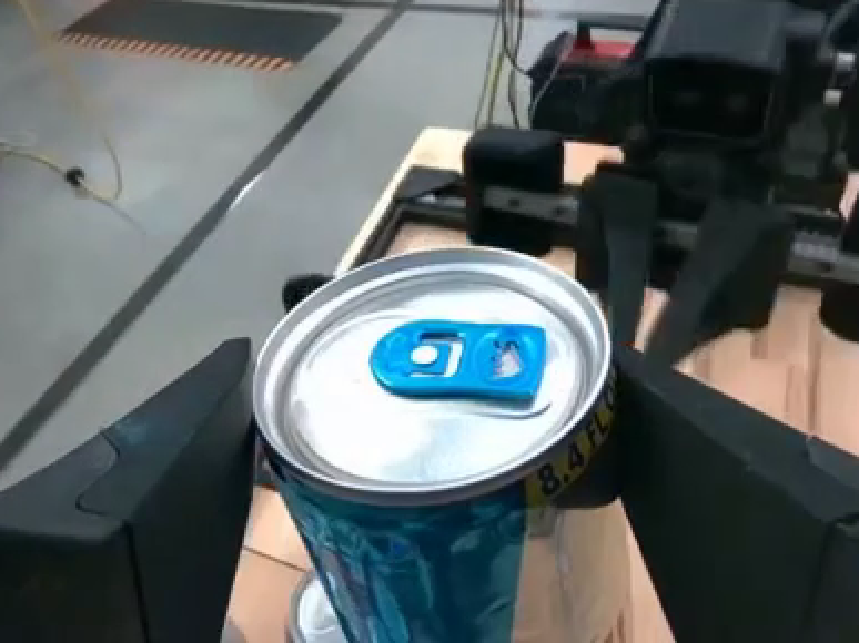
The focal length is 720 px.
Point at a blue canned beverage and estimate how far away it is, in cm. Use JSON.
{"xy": [436, 384], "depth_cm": 9.4}
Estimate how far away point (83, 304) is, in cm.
212.2
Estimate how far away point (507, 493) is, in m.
0.086
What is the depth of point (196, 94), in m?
2.948
